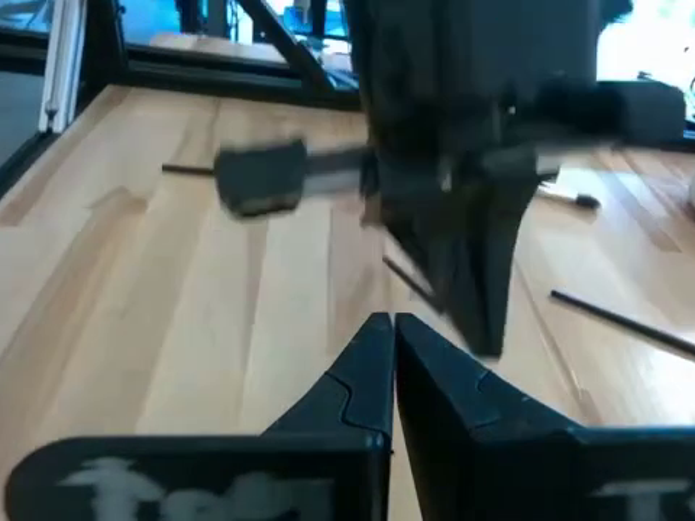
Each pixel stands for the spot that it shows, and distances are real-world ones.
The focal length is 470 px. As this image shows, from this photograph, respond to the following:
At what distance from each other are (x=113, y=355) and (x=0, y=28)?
1.524ft

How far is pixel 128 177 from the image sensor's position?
0.37 m

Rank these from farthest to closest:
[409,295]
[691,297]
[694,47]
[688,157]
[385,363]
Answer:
[694,47], [688,157], [691,297], [409,295], [385,363]

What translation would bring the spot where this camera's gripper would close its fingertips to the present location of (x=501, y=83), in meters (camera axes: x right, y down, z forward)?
(0.031, -0.067, 0.022)

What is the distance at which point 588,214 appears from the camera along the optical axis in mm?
419

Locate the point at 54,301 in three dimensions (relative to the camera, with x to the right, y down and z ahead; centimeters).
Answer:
(-16.7, 2.4, 27.0)

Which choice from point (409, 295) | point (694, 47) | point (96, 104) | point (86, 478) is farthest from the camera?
point (694, 47)

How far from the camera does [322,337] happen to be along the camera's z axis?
277 mm

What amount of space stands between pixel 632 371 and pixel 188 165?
1.178ft

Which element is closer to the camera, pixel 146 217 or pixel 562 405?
pixel 562 405

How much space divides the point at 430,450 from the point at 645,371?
0.908 ft

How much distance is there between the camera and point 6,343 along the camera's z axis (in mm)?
245

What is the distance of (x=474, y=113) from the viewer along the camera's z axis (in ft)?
0.53

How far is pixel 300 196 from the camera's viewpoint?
16.6 centimetres

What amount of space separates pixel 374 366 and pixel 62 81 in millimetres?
454

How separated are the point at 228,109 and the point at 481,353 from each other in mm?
389

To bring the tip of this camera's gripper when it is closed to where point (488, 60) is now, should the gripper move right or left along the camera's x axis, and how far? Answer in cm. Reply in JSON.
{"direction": "right", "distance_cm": 2.6}

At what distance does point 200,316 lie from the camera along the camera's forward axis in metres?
0.28

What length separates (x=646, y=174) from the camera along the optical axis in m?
0.50

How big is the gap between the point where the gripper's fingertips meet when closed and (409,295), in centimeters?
20.6

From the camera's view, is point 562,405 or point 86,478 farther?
point 562,405

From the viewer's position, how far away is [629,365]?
292 millimetres

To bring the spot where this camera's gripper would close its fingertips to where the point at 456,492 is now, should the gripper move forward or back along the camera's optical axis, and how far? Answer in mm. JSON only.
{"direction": "back", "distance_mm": 44}

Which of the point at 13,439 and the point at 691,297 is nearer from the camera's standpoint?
the point at 13,439

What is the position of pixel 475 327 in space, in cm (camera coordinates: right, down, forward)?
(5.2, 2.7, 18.9)

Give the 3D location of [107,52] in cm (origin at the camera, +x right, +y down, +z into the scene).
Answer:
(-23.6, -20.5, 46.3)

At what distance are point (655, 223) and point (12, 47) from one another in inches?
25.94
